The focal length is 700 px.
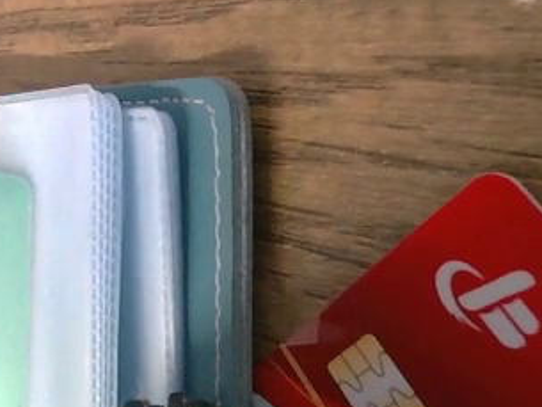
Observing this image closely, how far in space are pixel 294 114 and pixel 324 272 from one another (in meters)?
0.020

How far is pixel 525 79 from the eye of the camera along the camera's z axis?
0.073 m

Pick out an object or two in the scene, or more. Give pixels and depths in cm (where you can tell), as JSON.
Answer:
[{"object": "clear sleeve page", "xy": [144, 247]}, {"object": "red chip card", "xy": [478, 372], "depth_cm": 7.7}]

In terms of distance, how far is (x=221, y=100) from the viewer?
0.087m

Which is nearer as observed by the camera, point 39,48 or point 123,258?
point 123,258

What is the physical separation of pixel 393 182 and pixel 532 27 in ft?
0.069

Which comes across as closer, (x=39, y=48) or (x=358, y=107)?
(x=358, y=107)

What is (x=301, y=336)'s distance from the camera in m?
0.091

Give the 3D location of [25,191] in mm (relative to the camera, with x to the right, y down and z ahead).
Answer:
(-35, -2, 97)

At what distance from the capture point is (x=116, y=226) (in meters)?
0.089

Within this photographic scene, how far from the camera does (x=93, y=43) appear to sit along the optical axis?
0.360ft

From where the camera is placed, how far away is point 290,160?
90 millimetres

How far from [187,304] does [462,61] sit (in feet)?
0.143

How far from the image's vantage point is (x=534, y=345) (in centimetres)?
7.4

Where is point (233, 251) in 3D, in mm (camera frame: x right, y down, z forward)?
(-5, 6, 87)

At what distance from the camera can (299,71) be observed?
0.087 metres
